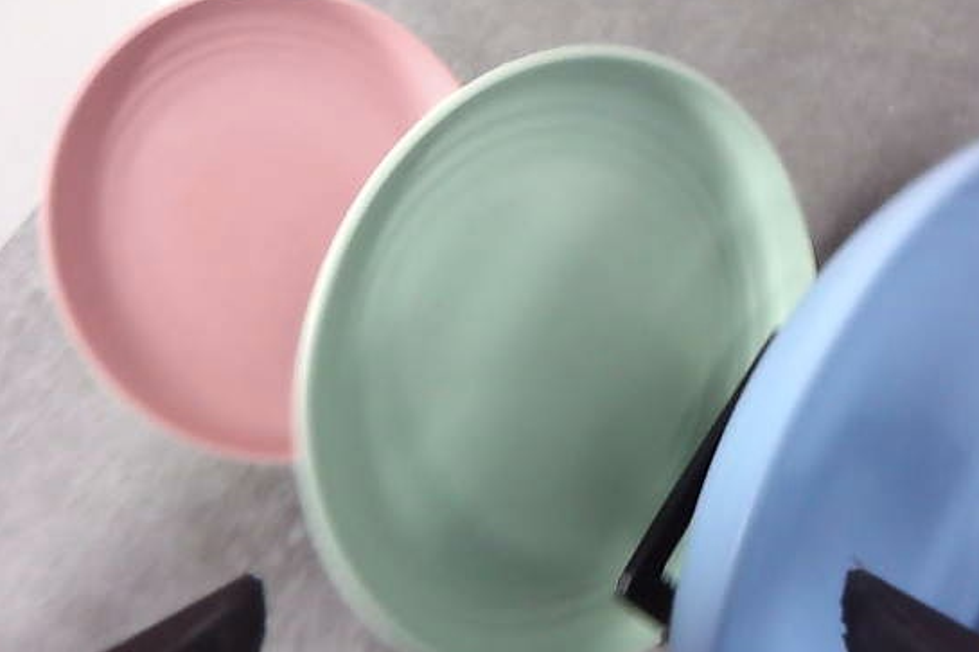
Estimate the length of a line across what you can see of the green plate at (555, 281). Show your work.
True size ≈ 19.0 cm
Edge pixels: (406, 648), (659, 57)
Size in the image = √((659 − 406)² + (648 − 57)²) = 643 px
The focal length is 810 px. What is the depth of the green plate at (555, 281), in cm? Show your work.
Depth = focal length × true size / size in the image = 810 × 19.0 / 643 = 23.9 cm
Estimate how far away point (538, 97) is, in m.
0.230
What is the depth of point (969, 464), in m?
0.217
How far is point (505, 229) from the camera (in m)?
0.248
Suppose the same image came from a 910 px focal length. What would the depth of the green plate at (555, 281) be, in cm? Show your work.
Depth = focal length × true size / size in the image = 910 × 19.0 / 643 = 26.9 cm
